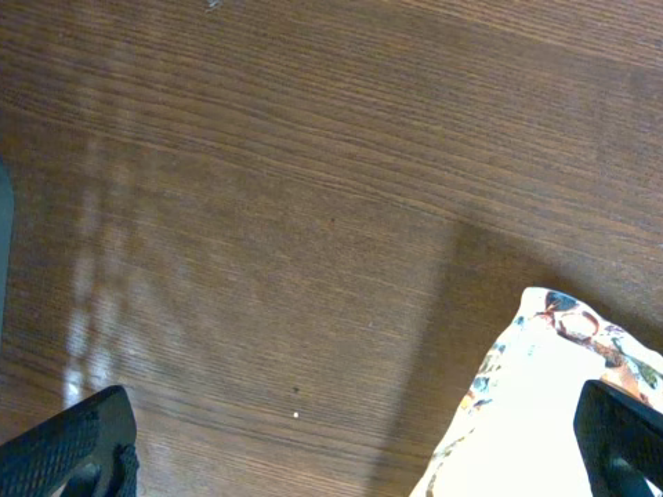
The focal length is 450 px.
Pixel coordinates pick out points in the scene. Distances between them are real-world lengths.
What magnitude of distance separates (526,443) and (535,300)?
0.282 ft

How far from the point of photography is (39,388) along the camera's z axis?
0.967 ft

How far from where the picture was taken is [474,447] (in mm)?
246

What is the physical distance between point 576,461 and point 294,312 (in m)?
0.179

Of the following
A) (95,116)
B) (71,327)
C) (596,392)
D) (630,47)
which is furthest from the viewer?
(71,327)

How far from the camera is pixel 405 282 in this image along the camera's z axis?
0.259 m

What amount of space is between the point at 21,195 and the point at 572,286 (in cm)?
32.8

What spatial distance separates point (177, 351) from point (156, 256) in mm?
60

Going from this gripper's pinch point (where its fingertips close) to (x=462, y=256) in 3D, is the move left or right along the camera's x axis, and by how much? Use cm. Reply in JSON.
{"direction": "right", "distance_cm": 7.0}

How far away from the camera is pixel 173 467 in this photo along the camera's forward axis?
0.294m

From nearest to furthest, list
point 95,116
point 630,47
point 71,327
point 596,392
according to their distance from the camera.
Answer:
1. point 596,392
2. point 630,47
3. point 95,116
4. point 71,327

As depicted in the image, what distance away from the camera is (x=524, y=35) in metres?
0.232

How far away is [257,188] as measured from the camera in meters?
0.260

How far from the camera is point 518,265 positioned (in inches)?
9.87

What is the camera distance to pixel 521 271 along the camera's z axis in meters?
0.251

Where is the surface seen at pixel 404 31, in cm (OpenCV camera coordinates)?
(3.9, -11.7, 23.9)

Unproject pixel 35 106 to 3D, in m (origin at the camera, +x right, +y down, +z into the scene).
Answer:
(-0.170, -0.082, 0.267)

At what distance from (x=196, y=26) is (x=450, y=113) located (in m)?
0.148

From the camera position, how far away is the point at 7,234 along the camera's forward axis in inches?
10.90

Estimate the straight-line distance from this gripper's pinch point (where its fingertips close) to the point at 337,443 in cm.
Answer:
20.4

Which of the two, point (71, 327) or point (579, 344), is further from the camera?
point (71, 327)

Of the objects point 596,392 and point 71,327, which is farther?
point 71,327

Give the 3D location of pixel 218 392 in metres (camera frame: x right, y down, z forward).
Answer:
(-0.069, 0.090, 0.283)

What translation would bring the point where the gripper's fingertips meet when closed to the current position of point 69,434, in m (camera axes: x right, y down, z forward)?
(-0.048, -0.003, -0.018)

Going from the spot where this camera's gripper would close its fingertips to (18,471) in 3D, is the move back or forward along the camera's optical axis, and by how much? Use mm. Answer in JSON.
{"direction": "back", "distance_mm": 29}

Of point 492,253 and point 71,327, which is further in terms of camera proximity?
point 71,327

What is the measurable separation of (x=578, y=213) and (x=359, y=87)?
0.140 m
